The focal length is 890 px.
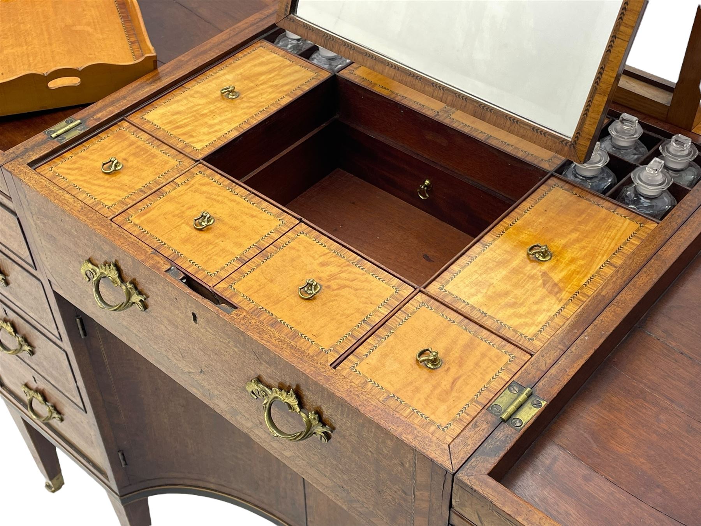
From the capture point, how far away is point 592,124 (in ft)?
4.31

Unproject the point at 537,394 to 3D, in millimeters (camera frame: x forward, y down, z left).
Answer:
(1153, 170, -241)

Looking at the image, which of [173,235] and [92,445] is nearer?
[173,235]

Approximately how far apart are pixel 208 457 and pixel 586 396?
3.91 feet

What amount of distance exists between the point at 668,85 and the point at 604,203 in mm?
305

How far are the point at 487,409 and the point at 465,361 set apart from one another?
0.09 m

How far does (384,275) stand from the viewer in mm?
1313

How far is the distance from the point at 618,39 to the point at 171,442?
1443 mm

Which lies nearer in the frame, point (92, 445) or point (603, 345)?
point (603, 345)

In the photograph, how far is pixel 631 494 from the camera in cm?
113

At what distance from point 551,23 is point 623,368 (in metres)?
0.52

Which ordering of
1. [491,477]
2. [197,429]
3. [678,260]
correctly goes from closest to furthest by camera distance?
[491,477] < [678,260] < [197,429]

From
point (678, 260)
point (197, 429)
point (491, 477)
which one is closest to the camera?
point (491, 477)

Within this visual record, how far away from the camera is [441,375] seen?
119 centimetres

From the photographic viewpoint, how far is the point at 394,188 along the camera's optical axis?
66.3 inches

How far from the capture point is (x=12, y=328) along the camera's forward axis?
202 cm

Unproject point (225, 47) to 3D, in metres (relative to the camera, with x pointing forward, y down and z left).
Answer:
(1.69, -0.41, 0.24)

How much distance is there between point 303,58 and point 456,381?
77cm

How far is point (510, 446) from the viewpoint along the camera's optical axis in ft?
3.62

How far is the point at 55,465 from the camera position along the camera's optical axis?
269cm

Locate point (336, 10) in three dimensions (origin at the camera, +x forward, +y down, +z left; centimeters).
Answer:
(155, -44, 2)

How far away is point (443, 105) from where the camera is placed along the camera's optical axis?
5.13 feet
